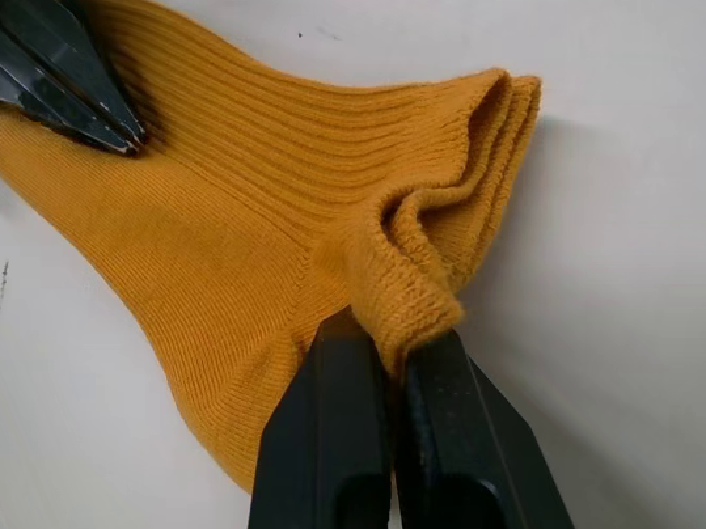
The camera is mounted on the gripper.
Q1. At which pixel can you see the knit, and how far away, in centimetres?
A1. (x=405, y=301), 6.9 centimeters

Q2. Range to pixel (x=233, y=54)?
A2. 15.1 centimeters

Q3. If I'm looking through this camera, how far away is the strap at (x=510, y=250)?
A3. Strap not found

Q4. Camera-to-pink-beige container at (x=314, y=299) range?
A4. Not in the image

